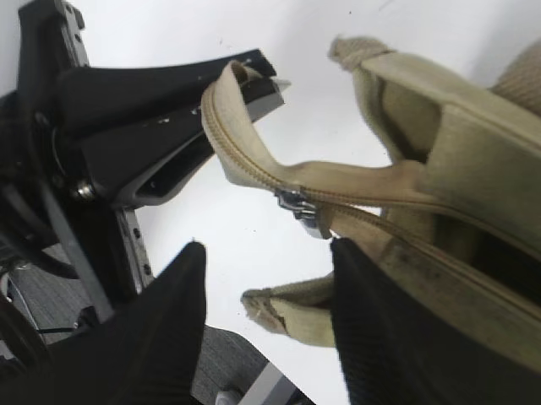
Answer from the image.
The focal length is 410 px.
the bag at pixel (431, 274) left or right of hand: right
